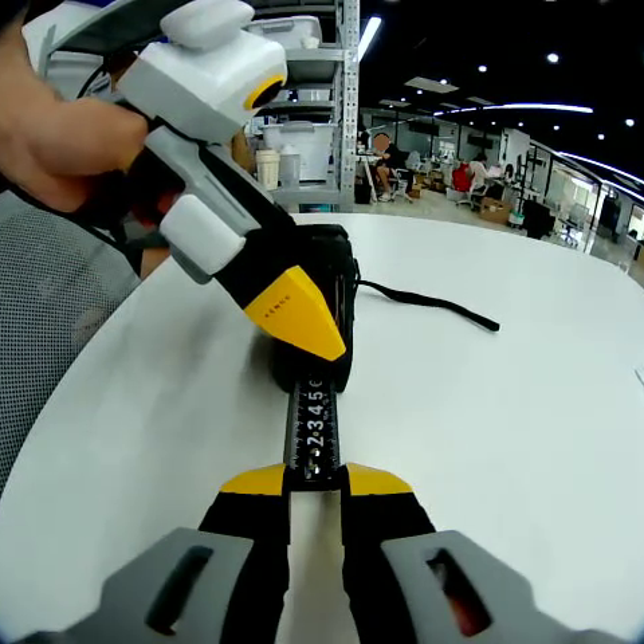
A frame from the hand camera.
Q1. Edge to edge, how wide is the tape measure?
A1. Approx. 24 millimeters.

